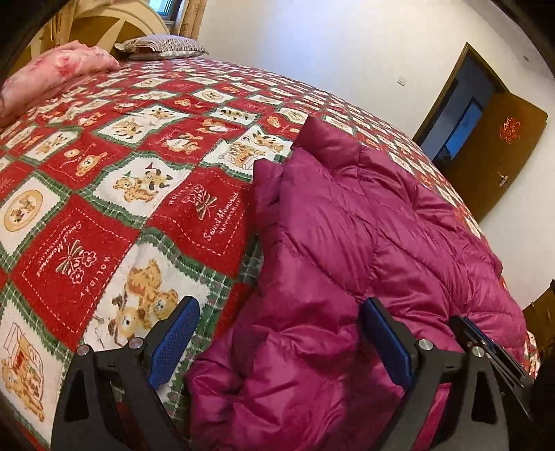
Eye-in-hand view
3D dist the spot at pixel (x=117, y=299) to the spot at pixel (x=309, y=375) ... 10.3 cm
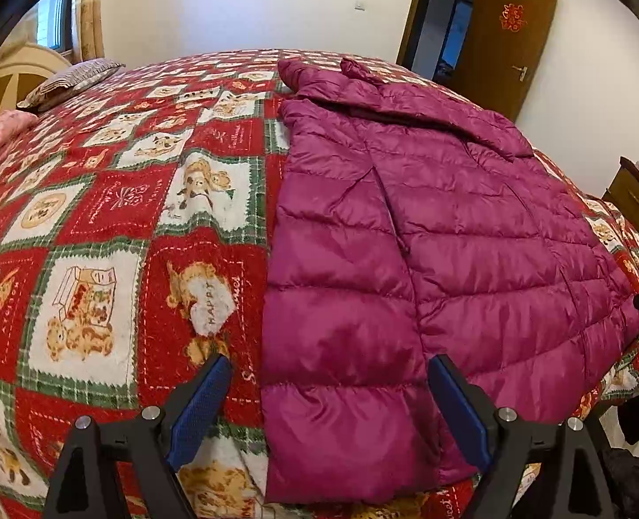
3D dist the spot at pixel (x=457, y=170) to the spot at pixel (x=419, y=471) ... 22.2 cm
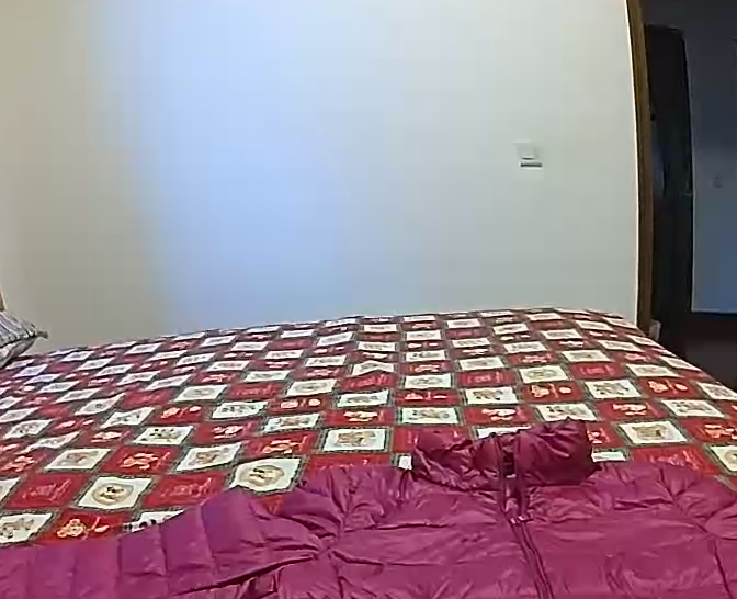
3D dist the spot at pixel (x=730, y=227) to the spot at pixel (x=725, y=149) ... 51.6 cm
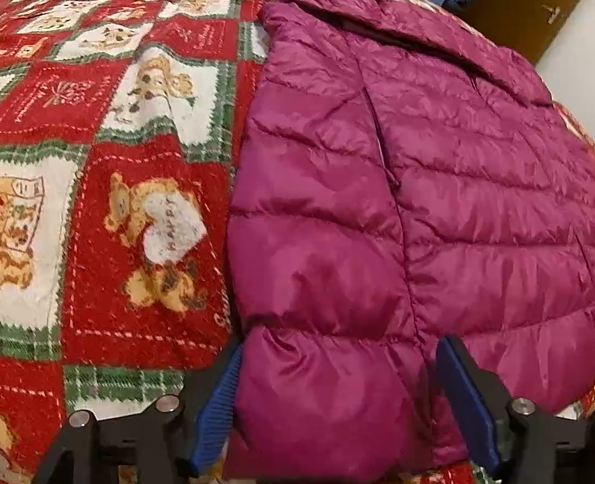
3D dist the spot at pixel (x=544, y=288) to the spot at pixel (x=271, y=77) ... 18.3 cm
